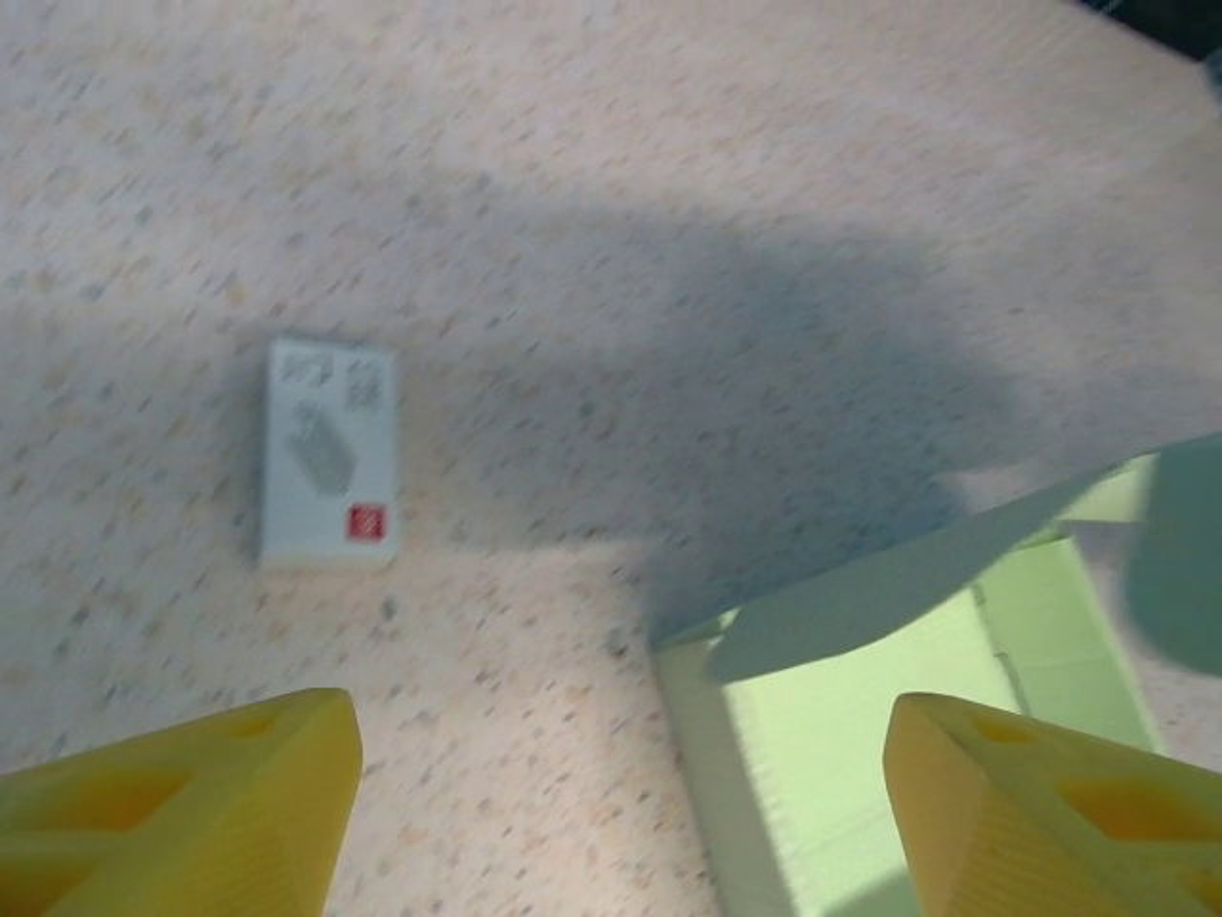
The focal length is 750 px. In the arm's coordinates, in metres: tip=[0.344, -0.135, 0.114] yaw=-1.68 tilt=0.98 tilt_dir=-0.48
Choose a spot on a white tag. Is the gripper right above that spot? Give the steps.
White tag: pixel (329, 453)
Where the gripper would land: (419, 751)
Offset right in the picture ≈ -0.033 m
Offset up in the picture ≈ 0.065 m
Picture right, in the arm's axes = (cos(yaw), sin(yaw)) = (cos(-1.68), sin(-1.68)) = (-0.109, -0.994)
Picture up, in the arm's axes = (-sin(yaw), cos(yaw)) = (0.994, -0.109)
Move = offset right × picture right + offset up × picture up = -0.033 × (-0.109, -0.994) + 0.065 × (0.994, -0.109) = (0.068, 0.026) m
Goal = tip + move = (0.344, -0.135) + (0.068, 0.026) = (0.412, -0.109) m
Length of the move = √(0.068² + 0.026²) = 0.073 m
Lined up (within 0.02 m)? 0.073 ≥ 0.02, so no
